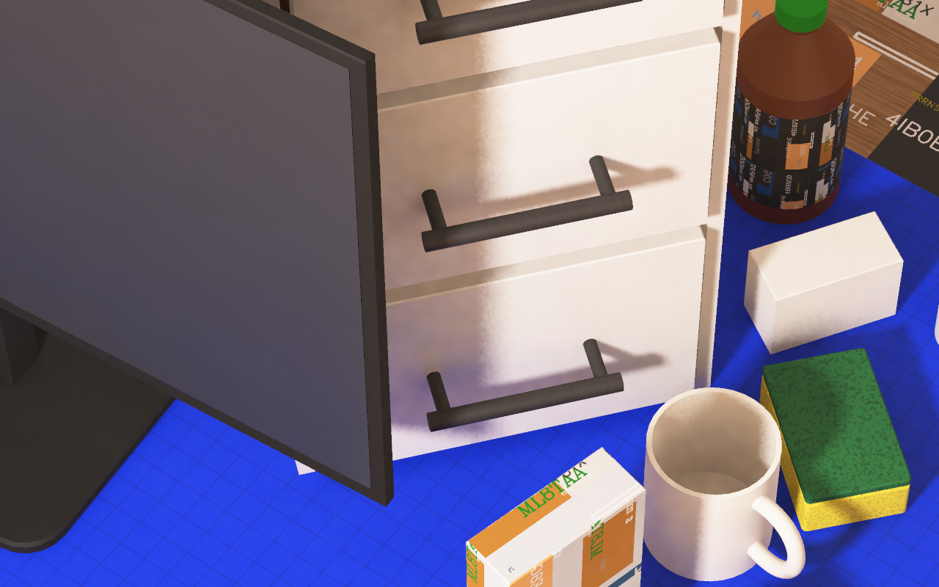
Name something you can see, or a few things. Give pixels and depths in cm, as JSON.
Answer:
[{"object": "box", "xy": [822, 282], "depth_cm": 202.8}, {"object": "sponge", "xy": [835, 439], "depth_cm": 198.5}]

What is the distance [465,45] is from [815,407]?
0.380 m

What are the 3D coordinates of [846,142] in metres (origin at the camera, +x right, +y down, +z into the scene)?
(0.334, -0.134, 3.101)

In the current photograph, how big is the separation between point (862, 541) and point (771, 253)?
179 mm

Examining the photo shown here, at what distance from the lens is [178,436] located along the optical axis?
203.2 centimetres

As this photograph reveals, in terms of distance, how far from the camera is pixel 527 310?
6.314ft

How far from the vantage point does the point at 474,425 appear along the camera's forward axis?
6.562 ft

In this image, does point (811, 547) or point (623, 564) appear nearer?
point (623, 564)

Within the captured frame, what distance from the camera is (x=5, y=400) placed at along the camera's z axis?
2.036 metres

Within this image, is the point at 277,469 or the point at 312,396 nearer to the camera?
the point at 312,396

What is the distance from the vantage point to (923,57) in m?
3.160

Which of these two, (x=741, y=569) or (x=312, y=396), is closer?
(x=312, y=396)

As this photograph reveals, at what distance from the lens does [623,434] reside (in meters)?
2.031

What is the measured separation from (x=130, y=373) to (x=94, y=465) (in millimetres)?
101

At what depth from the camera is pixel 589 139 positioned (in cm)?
181.9

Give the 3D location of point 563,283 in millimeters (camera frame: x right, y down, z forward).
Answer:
(51, -5, 1913)

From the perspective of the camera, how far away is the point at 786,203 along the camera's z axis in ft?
6.910

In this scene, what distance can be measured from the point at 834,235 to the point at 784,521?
0.708 ft
